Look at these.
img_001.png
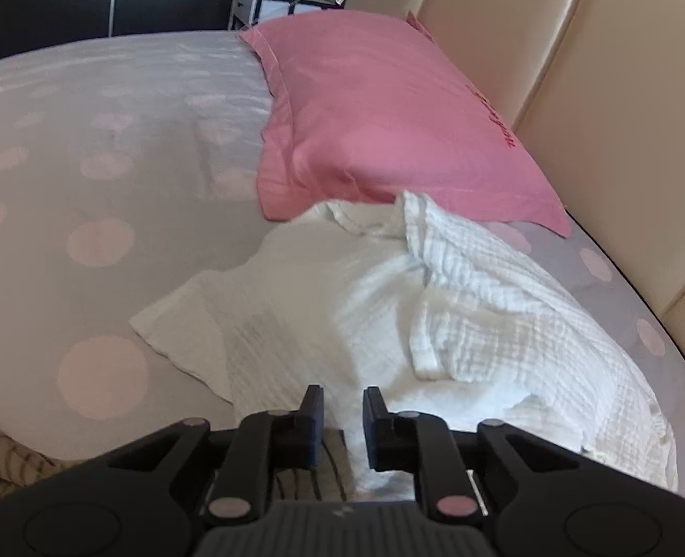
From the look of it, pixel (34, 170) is 37.8 centimetres from the camera.
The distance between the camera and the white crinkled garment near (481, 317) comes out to 19.5 centimetres.
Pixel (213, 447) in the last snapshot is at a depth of 8.0 centimetres.
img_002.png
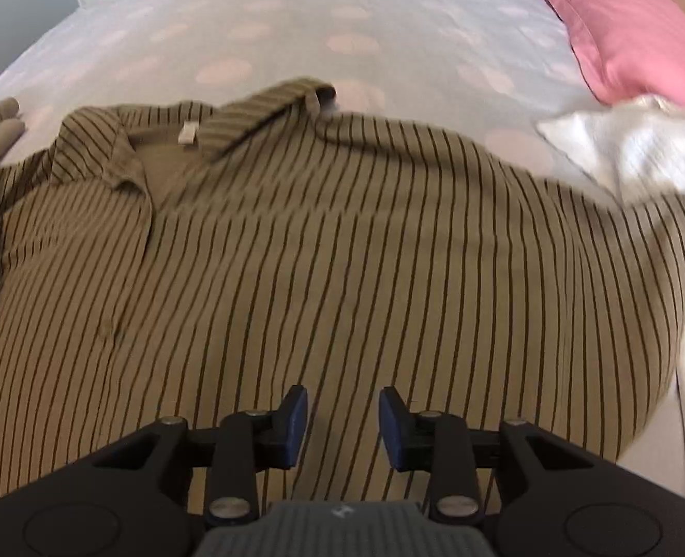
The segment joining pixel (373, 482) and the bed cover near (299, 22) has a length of 63.2 centimetres.
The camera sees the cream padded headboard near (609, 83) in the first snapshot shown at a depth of 49.6 centimetres.
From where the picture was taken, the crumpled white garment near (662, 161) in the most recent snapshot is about 24.8 centimetres away.
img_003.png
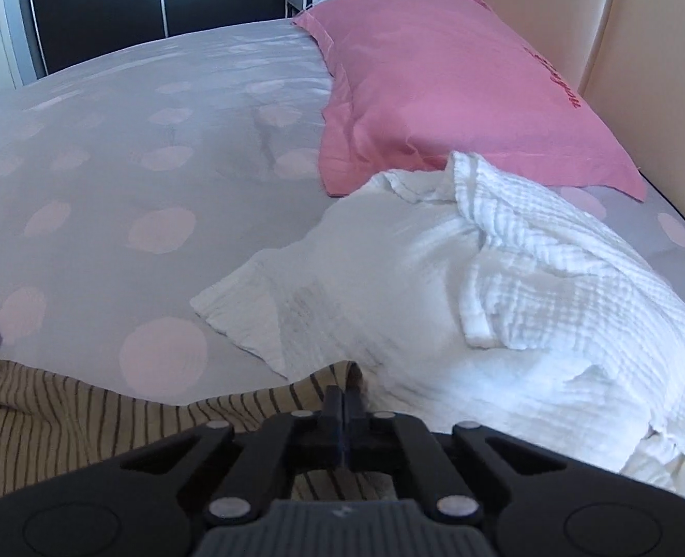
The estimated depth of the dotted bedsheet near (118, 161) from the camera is 45.8 centimetres.
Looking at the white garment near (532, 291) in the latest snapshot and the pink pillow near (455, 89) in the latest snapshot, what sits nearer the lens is the white garment.
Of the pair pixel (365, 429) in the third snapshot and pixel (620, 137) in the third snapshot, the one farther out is pixel (620, 137) in the third snapshot.
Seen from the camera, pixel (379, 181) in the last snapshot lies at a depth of 32.4 centimetres.
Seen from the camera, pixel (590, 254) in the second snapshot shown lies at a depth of 26.5 centimetres.
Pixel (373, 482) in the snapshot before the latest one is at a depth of 18.4 centimetres.
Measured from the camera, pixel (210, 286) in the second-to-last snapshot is 24.9 centimetres away.
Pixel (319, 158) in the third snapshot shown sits 45.2 centimetres from the camera.
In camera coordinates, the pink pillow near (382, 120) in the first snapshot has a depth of 46.7 centimetres.
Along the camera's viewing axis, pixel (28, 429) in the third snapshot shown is 20.7 centimetres out.
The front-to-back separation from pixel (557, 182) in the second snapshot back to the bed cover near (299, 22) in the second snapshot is 22.1 centimetres.
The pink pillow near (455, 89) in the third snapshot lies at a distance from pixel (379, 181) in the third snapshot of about 21.5 centimetres.
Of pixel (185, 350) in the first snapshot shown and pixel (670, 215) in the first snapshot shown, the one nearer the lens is pixel (185, 350) in the first snapshot shown.
